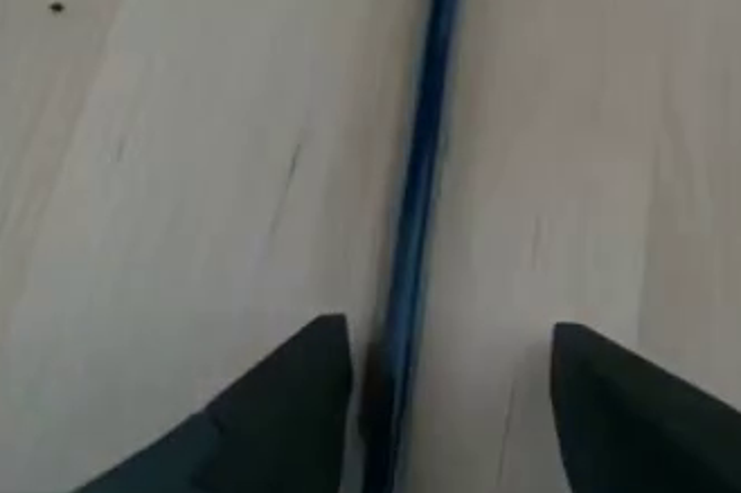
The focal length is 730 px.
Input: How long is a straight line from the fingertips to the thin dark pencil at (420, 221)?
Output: 0.022 m
